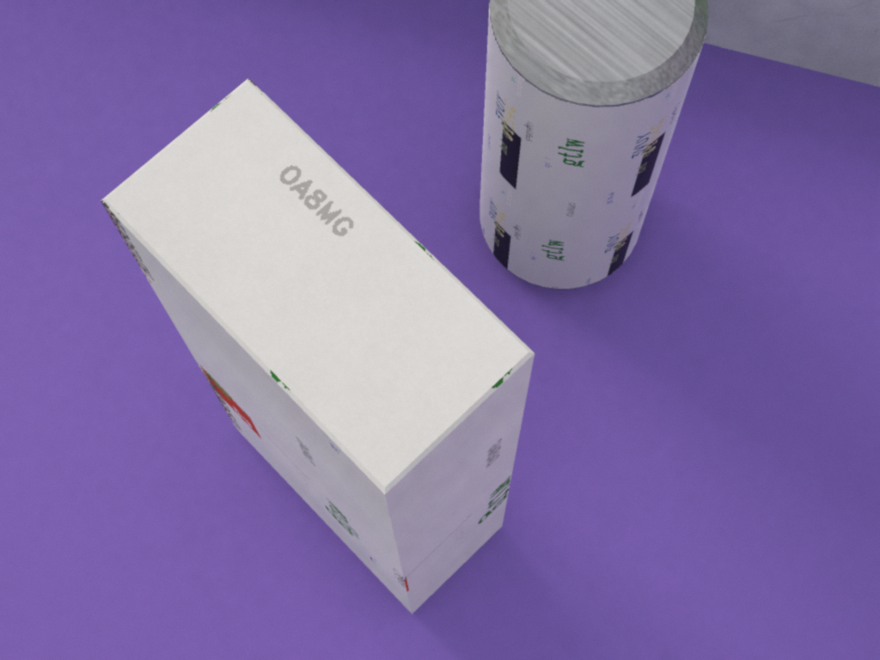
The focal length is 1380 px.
Prompt: Which one is closer to the lens, the box at (332, 339) or the point at (741, 16), in this image? Use a full sentence.
Response: Of the two, the box at (332, 339) and the point at (741, 16), the one nearest the camera is the box at (332, 339).

Prompt: For the can at (579, 128) and the point at (467, 332), which is farther from the camera? Use a full sentence.
Response: Between the can at (579, 128) and the point at (467, 332), the object deeper in the scene is the can at (579, 128).

Prompt: Tell me the distance from the viewpoint to the point at (638, 220). [millimetres] Use a full sentence.
Response: From where the picture was taken, the point at (638, 220) is about 416 millimetres away.

Prompt: Please report the distance between the lens and the point at (512, 370). [millimetres] Use a full sentence.
Response: From where the picture was taken, the point at (512, 370) is about 255 millimetres away.

Prompt: How far is the box at (332, 339) away from the can at (579, 128)? [millimetres] Use a full sentence.
Response: The distance from the box at (332, 339) to the can at (579, 128) is 110 millimetres.

Prompt: What depth does the camera see the point at (717, 275) at? [millimetres] Use a full sentence.
Response: Along the camera's viewing axis, the point at (717, 275) is 450 millimetres out.

